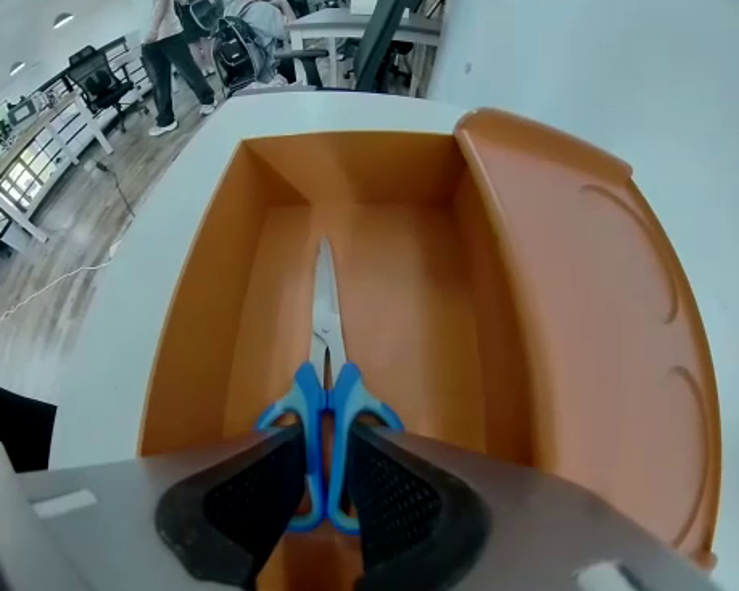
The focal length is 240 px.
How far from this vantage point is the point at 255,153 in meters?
0.124

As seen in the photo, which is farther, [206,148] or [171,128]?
[171,128]

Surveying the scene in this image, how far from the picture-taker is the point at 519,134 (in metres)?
0.109

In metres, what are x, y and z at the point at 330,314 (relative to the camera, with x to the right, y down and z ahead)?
(-0.021, 0.010, 0.131)

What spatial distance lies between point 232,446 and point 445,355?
0.109 meters

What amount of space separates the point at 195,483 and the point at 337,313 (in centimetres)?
10.1

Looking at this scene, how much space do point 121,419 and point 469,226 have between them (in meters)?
0.246

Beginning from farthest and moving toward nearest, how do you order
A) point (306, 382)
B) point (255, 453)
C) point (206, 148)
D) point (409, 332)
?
point (206, 148) > point (409, 332) > point (306, 382) > point (255, 453)

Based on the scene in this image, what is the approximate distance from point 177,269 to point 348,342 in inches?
5.31

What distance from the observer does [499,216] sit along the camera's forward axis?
3.43 inches

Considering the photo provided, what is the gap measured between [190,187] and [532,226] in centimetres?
25.7

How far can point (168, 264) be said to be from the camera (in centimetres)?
14.4

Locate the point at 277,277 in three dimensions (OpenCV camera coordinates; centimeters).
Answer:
(-5.6, -1.1, 14.1)

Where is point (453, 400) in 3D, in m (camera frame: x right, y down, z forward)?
(0.045, 0.054, 0.119)

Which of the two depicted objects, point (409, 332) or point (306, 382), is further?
point (409, 332)

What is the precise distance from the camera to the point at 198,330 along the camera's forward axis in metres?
0.095

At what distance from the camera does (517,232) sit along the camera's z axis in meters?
0.084

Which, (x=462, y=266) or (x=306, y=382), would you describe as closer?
(x=306, y=382)

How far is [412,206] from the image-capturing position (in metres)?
0.167

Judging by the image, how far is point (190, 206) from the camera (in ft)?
0.559

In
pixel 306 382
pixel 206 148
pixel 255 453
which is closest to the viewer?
pixel 255 453

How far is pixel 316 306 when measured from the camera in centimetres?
13.2

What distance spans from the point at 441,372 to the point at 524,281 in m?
0.069
